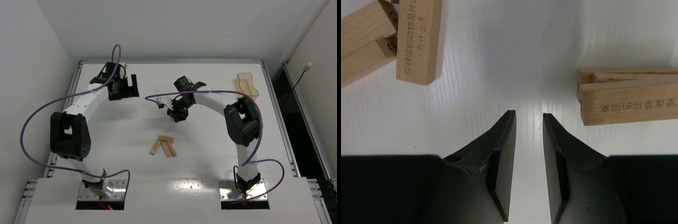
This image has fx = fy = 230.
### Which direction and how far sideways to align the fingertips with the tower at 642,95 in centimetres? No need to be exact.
7 right

